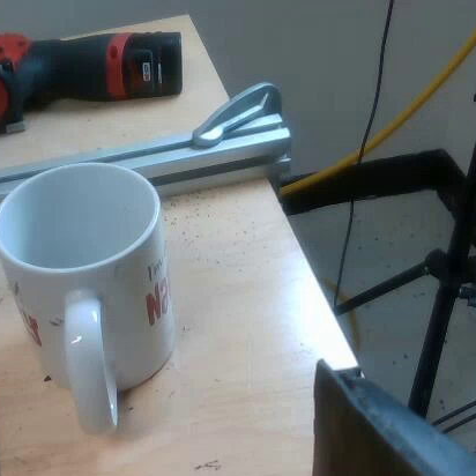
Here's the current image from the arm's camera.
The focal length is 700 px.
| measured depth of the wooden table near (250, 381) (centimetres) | 37.2 |
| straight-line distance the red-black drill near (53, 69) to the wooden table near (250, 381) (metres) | 0.322 |
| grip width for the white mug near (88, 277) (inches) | 3.0 |
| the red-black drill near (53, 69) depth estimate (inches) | 22.3 |
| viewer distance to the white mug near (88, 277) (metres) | 0.311 |
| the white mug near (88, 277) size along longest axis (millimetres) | 121 |
